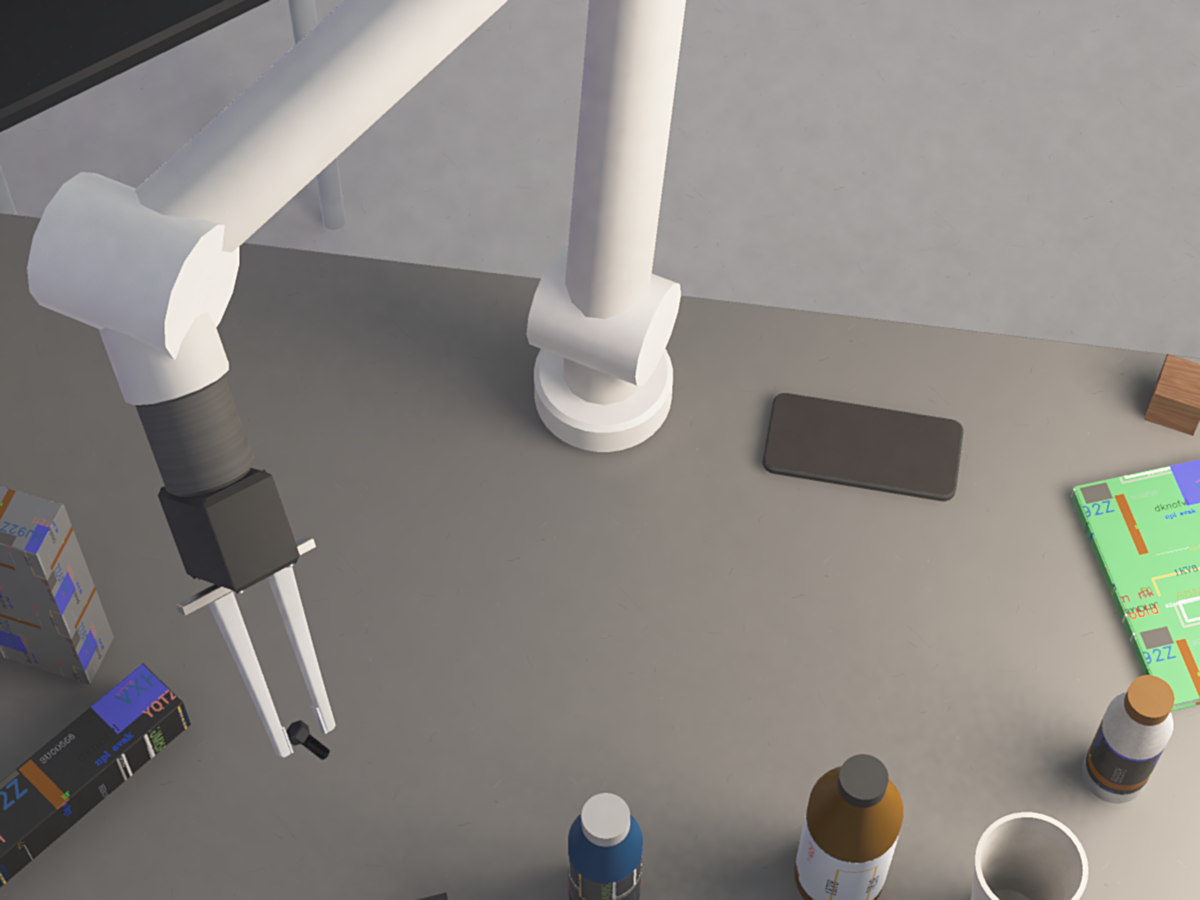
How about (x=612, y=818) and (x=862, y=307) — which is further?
(x=862, y=307)

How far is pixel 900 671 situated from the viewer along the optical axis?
163.6 cm

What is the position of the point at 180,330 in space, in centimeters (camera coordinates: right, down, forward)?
(-22.5, -6.4, 125.1)

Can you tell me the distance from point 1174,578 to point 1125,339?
113.7cm

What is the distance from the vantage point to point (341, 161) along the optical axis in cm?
289.0

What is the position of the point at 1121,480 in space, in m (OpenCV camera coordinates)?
(0.382, 0.022, 1.705)

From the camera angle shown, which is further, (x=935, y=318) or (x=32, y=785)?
(x=935, y=318)

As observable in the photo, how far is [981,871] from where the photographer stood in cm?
145.0

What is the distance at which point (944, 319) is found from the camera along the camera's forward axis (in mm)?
2771

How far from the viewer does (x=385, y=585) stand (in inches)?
65.71

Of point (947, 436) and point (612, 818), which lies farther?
point (947, 436)

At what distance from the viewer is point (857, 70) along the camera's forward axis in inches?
117.00

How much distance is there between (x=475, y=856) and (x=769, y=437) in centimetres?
38.8

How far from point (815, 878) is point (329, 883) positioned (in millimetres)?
323

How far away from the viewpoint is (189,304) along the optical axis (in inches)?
49.20

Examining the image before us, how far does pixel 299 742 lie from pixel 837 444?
53.4cm

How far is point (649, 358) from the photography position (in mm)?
1654
